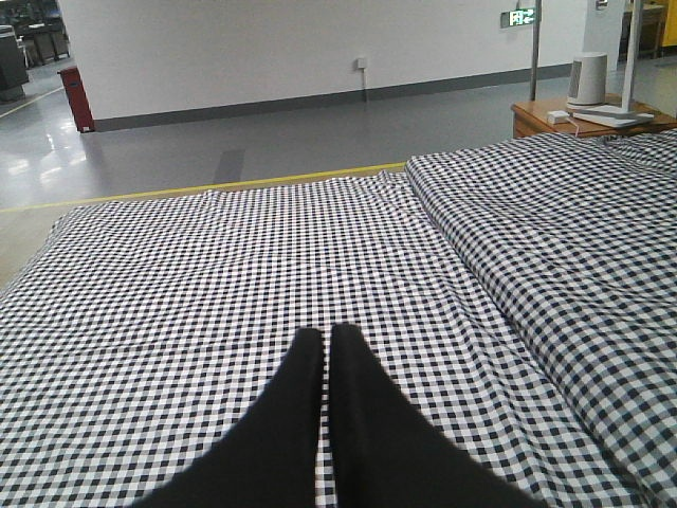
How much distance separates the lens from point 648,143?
1400mm

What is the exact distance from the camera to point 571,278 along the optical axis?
2.648 feet

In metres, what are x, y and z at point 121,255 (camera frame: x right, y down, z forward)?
(-0.477, 0.056, 1.227)

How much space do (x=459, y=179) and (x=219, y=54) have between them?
3.671 metres

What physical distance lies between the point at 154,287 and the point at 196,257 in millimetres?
130

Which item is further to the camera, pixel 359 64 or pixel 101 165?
pixel 359 64

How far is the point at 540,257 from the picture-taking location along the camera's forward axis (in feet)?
2.883

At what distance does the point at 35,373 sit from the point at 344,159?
8.616 ft

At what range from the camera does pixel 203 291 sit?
103.5 centimetres

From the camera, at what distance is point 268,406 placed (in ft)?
0.274

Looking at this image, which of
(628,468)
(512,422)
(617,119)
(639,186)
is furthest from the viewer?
(617,119)

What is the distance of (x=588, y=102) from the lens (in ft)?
6.244

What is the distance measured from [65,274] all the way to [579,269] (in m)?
1.038

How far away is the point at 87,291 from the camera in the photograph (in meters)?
1.095

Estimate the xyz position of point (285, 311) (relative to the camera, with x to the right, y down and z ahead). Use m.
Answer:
(-0.073, 0.144, 0.942)

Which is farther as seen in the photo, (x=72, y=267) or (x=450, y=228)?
(x=72, y=267)

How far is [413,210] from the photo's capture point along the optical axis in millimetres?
1273

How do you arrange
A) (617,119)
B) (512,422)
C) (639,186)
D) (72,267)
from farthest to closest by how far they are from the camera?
1. (617,119)
2. (72,267)
3. (639,186)
4. (512,422)

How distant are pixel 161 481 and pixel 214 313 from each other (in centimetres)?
35.4

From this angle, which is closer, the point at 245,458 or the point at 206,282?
the point at 245,458

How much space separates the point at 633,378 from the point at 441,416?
0.749 feet

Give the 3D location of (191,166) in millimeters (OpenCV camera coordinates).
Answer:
(-901, -438, 3531)

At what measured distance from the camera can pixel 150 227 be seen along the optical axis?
53.61 inches
